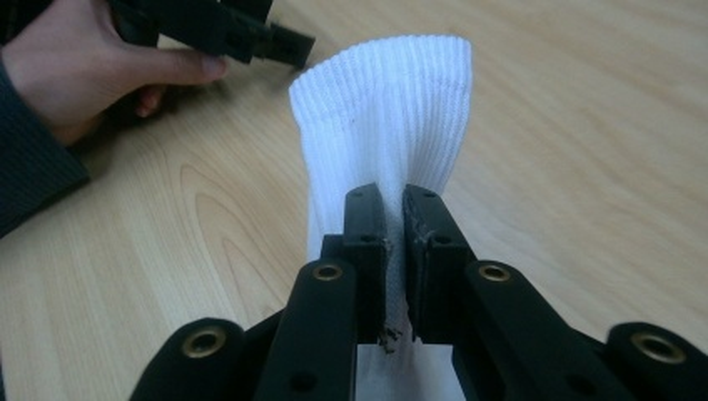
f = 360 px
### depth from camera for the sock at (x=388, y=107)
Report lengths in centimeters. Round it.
about 11 cm

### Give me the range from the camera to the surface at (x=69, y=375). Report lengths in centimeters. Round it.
about 18 cm

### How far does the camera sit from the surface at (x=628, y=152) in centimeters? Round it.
about 21 cm

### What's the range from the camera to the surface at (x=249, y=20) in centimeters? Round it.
about 23 cm

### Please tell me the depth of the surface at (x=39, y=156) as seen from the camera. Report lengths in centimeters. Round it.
about 21 cm

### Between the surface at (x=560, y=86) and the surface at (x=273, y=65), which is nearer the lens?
the surface at (x=560, y=86)

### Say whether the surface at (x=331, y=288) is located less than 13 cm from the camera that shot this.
yes

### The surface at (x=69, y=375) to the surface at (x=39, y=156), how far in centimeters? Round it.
about 12 cm

